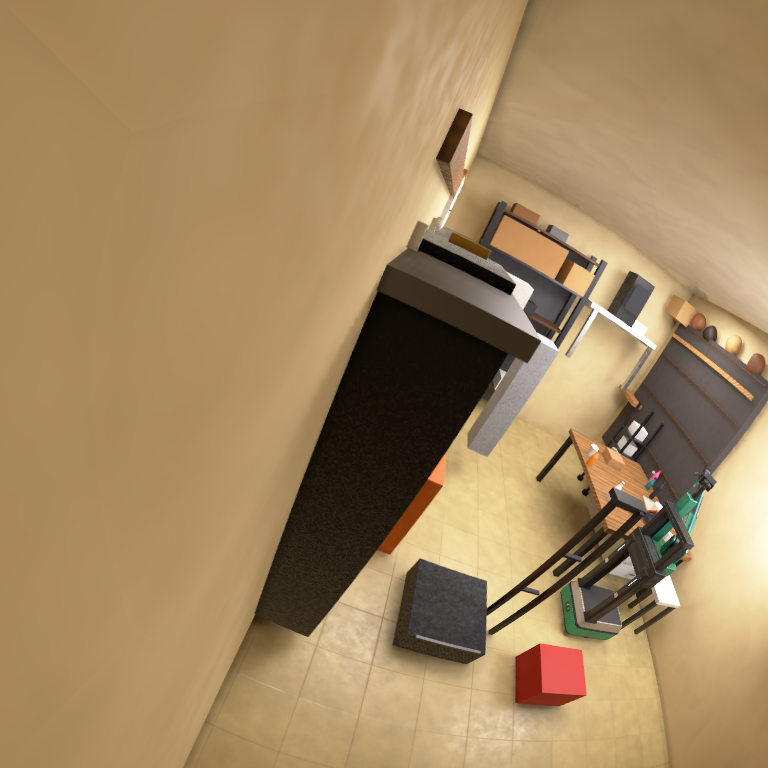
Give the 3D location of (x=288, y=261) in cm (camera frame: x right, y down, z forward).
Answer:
(-6.0, -7.7, 21.9)

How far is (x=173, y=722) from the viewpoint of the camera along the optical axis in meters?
0.400

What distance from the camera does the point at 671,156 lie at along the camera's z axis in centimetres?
113.6

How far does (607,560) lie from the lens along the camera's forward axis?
2375mm

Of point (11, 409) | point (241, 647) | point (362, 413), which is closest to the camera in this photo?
point (11, 409)

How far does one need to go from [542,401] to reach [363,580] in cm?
391.2

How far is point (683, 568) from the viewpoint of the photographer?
251.7 cm

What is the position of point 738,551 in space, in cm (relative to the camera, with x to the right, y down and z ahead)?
(314.7, 148.7, 197.3)

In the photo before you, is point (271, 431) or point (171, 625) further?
point (271, 431)

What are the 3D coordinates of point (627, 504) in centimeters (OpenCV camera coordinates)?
(120.3, 59.5, 149.7)

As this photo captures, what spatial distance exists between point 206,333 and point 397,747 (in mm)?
2342

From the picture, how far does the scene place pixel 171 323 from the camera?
0.416 ft

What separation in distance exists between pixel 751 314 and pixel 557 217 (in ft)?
8.537

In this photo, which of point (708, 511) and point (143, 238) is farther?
point (708, 511)

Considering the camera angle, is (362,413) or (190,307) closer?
(190,307)

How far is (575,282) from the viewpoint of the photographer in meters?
3.807

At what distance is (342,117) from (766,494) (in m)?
3.993

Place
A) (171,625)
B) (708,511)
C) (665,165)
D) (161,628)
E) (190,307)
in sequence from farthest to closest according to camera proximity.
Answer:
(708,511)
(665,165)
(171,625)
(161,628)
(190,307)

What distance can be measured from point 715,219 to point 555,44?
142.3 centimetres

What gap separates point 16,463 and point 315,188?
0.661 ft

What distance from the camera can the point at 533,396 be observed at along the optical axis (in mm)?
5107

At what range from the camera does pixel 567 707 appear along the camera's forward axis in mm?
1735

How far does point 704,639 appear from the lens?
5.944ft
